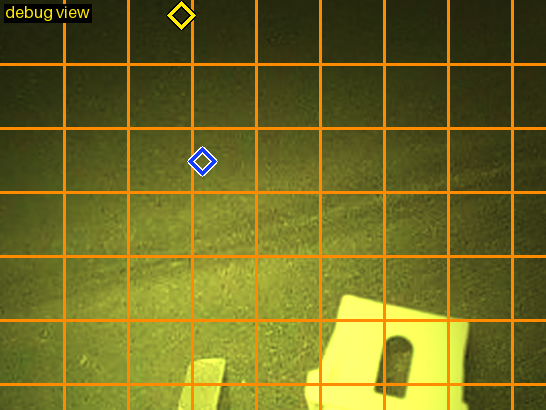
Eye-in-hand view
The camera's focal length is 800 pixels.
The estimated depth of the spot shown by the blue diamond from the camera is 25.9 centimeters.
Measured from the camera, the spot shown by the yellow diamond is 29.0 centimeters away.
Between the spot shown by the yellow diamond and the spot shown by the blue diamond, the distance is 6.4 centimeters.
